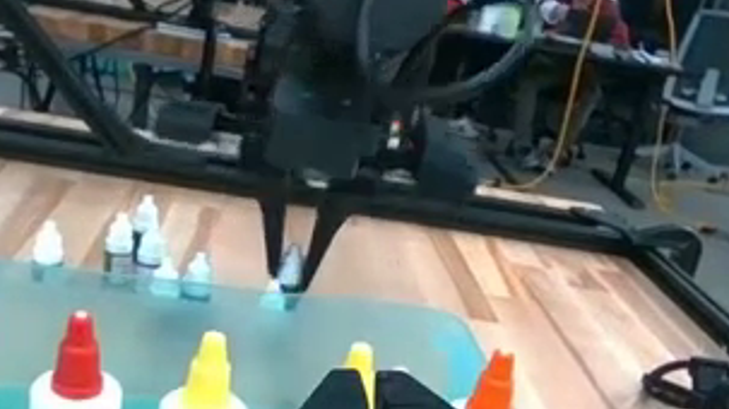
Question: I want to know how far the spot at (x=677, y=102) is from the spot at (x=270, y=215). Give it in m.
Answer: 4.555 metres

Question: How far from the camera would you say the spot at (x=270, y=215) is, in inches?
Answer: 17.8 inches

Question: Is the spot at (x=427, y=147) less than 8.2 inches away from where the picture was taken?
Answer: No

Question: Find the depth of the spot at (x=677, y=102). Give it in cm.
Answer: 459.6 centimetres

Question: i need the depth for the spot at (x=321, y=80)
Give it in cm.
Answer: 40.9 centimetres

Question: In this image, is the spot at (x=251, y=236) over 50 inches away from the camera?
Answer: No

